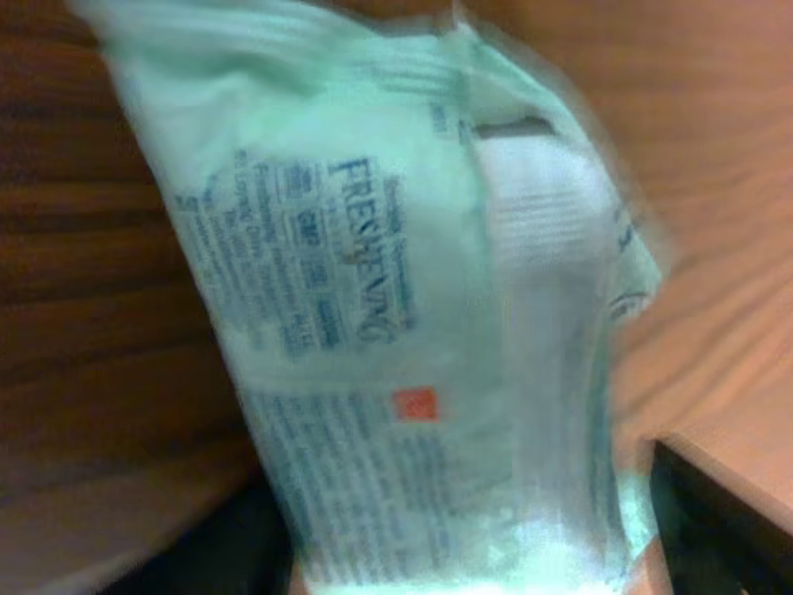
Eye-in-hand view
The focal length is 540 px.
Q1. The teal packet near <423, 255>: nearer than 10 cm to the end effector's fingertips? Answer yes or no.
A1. yes

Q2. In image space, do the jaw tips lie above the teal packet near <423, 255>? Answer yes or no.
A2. no

